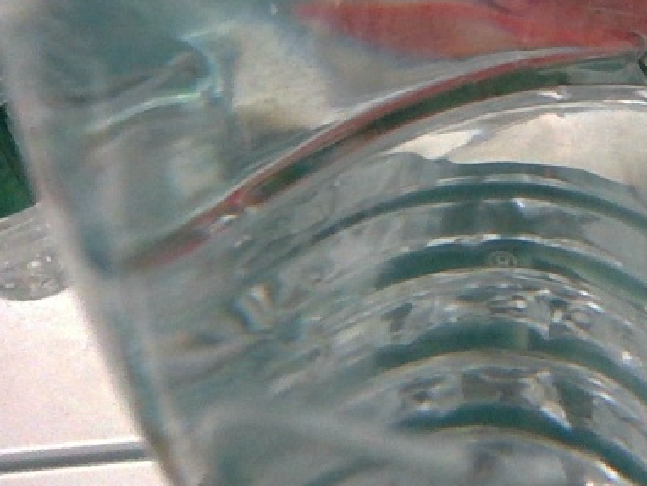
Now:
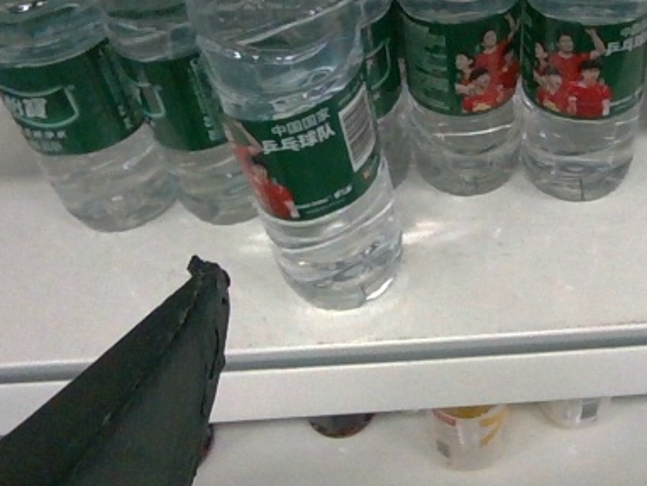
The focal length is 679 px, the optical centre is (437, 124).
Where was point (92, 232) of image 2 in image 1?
[2, 302]
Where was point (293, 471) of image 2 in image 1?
out of view
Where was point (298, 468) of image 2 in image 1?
out of view
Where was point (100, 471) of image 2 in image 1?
on the gripper
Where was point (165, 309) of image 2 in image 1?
on the gripper
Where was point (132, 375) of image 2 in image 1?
on the gripper
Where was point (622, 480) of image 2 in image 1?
out of view
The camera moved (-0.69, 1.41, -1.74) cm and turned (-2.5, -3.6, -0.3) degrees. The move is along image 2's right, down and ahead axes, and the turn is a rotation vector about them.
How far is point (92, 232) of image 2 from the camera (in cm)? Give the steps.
In image 1: (2, 302)
Lens distortion: small
Without the rotation = (2, 302) rotated by (2.5, 3.6, 0.3) degrees = (63, 263)
Parallax in y = 263 − 232 = 31 px
Pixels from centre = 263 − 124 = 139 px
Depth = (focal length × move down − pixels from centre × move ahead) ÷ parallax = (679 × 1.41 − 139 × (-1.74)) ÷ 31 = (957.39 − (-241.86)) ÷ 31 = 1199.25 ÷ 31 = 38.7 cm
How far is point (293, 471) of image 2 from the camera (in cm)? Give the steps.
In image 1: out of view, so can't triangulate
Estimated depth ≈ 55.2 cm
